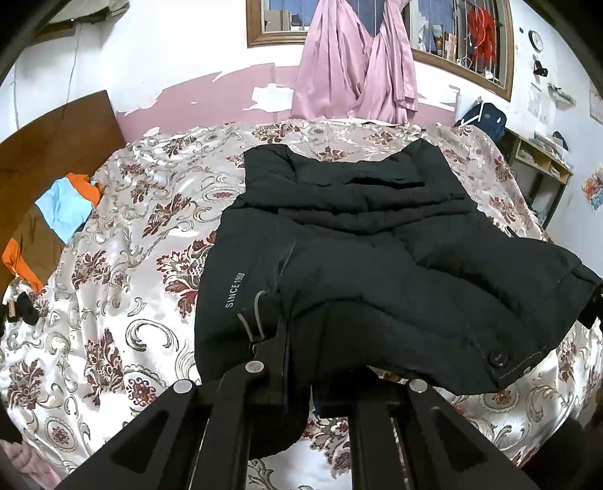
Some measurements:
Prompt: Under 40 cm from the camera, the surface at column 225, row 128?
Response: No.

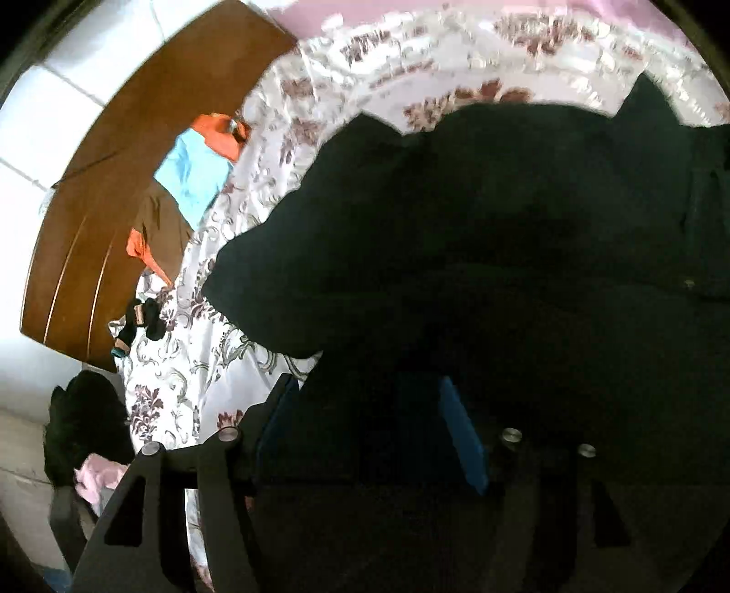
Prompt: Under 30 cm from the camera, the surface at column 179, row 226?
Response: No.

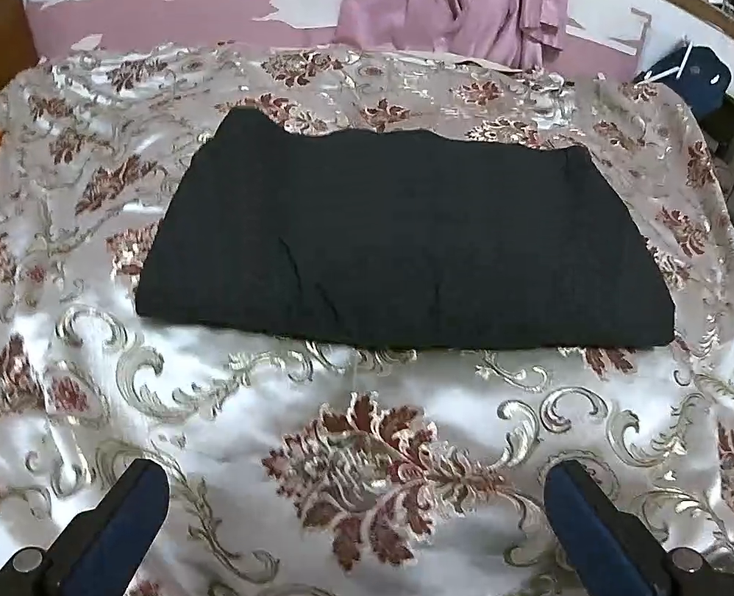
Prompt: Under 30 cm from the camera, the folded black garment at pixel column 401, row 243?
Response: No.

